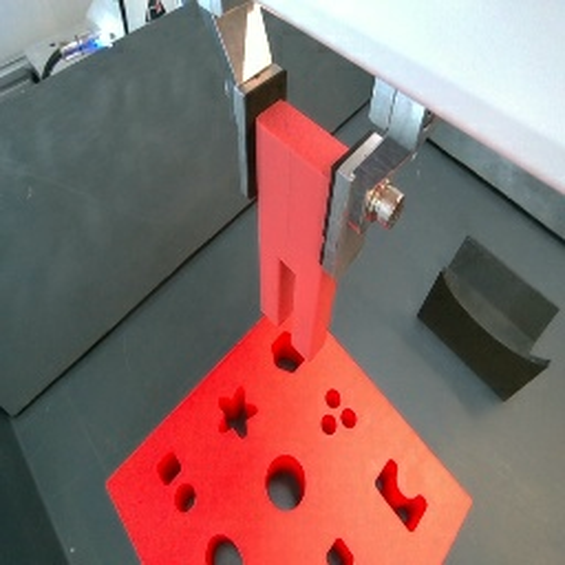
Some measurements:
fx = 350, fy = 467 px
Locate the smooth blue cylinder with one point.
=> not in view
How much distance separates the camera from point (131, 420)?
=> roughly 14.6in
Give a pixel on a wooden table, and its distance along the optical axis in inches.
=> no wooden table visible
Which of point (303, 142) and the red board at (199, 464) is at the greater distance from the camera?
=> the red board at (199, 464)
